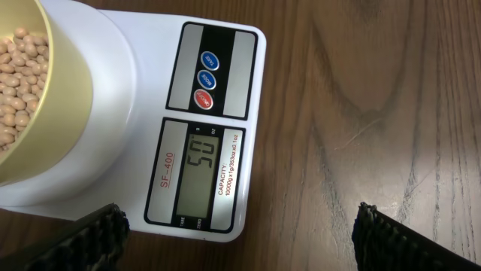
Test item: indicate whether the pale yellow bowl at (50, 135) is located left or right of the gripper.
Left
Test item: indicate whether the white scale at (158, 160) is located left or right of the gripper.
Left
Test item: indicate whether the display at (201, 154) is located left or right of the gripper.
Left
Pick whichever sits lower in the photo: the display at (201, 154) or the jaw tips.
The jaw tips
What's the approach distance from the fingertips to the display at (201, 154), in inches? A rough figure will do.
3 in
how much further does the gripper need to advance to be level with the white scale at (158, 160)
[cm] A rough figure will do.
6 cm
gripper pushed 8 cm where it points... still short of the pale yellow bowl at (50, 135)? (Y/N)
N
